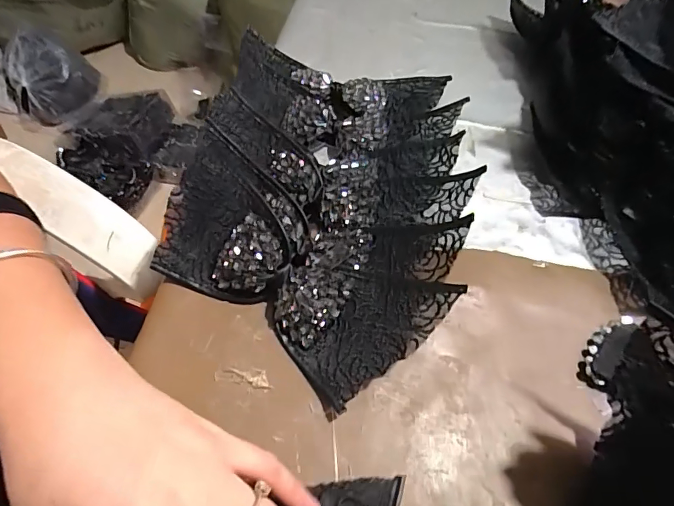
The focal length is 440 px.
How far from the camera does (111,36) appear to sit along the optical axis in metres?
1.509

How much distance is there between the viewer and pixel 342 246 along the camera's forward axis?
0.310m

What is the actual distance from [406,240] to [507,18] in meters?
0.385

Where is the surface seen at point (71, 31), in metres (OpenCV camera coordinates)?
(-0.826, -0.689, 1.340)

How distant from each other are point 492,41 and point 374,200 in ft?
0.996

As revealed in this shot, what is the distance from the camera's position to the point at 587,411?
28.4cm

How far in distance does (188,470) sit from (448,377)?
0.540 ft

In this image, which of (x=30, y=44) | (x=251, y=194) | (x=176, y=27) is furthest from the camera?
(x=176, y=27)

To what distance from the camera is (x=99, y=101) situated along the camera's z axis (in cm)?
130.1

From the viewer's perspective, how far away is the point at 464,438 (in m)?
0.265

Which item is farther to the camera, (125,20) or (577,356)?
(125,20)

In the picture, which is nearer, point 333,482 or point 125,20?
point 333,482

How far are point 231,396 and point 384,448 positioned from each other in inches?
3.78

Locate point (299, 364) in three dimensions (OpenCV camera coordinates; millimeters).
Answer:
(-24, 71, 281)

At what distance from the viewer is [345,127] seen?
14.83 inches

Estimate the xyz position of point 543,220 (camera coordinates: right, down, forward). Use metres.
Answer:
(0.171, -0.027, 0.370)

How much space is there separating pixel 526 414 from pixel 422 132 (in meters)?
0.232

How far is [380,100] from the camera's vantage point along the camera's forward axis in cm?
41.3

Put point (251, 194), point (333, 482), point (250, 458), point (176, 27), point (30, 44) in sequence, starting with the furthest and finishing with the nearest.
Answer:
point (176, 27) → point (30, 44) → point (251, 194) → point (333, 482) → point (250, 458)

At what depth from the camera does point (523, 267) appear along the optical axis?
0.341 m

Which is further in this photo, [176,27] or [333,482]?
[176,27]

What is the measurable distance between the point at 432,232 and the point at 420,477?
15.1 centimetres

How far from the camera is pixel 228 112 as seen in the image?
33.8cm
